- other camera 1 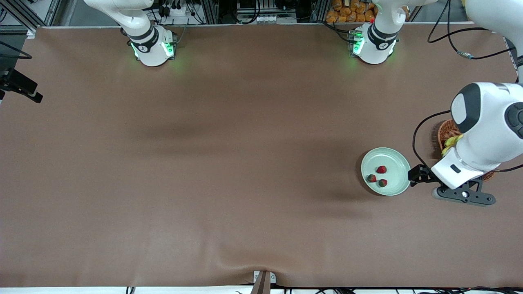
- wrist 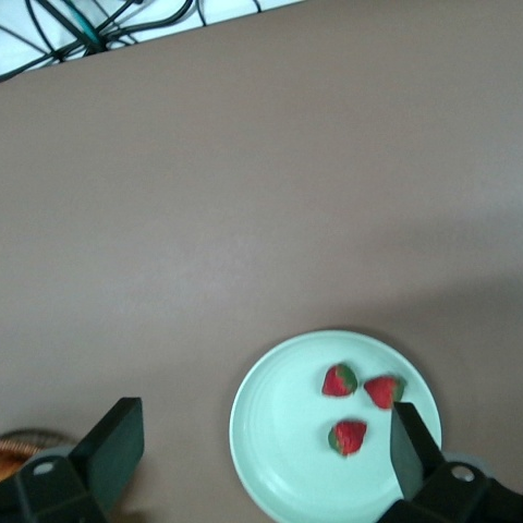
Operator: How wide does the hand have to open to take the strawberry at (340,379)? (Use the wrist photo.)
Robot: roughly 3.0 cm
